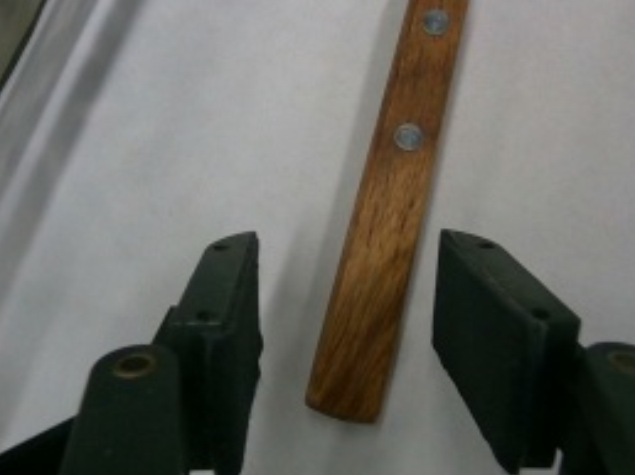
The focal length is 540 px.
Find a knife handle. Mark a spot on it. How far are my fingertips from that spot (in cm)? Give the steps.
Where the fingertips would meet: at (350, 272), depth ≈ 11.4 cm
Knife handle: at (353, 363), depth ≈ 11.1 cm
Forward = object depth - fingertip depth = 11.1 - 11.4 = -0.3 cm
Right of the fingertips ≈ 0.0 cm
Down from the fingertips ≈ 1.9 cm
Distance = sqrt(forward^2 + right^2 + down^2) = sqrt((-0.3)^2 + 0.0^2 + 1.9^2) = 1.9 cm
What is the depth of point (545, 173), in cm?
12.4
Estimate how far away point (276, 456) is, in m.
0.119
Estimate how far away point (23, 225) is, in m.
0.130
